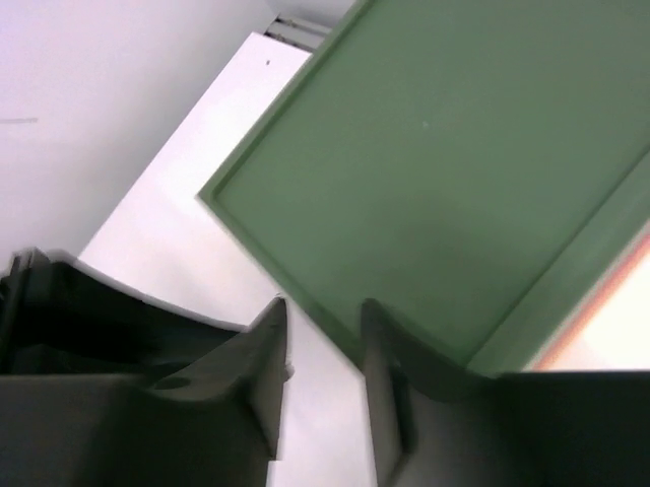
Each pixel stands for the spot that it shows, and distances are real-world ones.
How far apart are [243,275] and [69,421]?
463 millimetres

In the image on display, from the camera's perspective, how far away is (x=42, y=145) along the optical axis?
61.7 cm

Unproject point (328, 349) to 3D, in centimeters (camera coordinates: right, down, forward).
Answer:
(-0.4, 10.2, 40.3)

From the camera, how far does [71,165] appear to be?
659mm

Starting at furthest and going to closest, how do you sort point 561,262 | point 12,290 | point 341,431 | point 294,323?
point 294,323
point 341,431
point 12,290
point 561,262

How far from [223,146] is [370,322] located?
20.52 inches

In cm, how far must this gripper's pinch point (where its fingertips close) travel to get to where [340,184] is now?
6.8

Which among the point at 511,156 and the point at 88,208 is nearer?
the point at 511,156

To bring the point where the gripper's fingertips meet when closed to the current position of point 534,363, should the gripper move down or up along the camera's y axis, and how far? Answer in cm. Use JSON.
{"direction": "down", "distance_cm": 1.8}

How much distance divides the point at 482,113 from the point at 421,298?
0.276 feet

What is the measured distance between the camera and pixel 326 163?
200 mm

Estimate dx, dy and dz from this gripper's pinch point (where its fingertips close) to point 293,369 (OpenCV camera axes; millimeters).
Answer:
(-38, 103, 262)

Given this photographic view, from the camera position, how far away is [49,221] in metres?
0.681

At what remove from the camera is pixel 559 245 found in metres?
0.138

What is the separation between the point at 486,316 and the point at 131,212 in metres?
0.628

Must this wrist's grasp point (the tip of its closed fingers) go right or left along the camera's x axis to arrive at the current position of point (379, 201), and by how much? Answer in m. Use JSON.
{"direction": "right", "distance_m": 0.024}

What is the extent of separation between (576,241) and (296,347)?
32.7 centimetres

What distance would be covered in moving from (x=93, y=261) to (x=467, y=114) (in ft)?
2.119

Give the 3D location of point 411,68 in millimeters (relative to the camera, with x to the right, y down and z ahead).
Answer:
(39, -89, 196)

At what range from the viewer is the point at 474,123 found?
17.0 cm

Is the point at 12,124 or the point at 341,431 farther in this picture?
the point at 12,124

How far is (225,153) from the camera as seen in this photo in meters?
0.581

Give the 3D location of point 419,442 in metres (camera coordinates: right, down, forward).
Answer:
(0.015, 0.033, 0.068)

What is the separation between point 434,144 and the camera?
17.6 cm

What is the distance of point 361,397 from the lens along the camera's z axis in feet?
1.219

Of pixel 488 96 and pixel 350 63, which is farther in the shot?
pixel 350 63

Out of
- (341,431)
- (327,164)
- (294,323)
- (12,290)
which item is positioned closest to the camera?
(12,290)
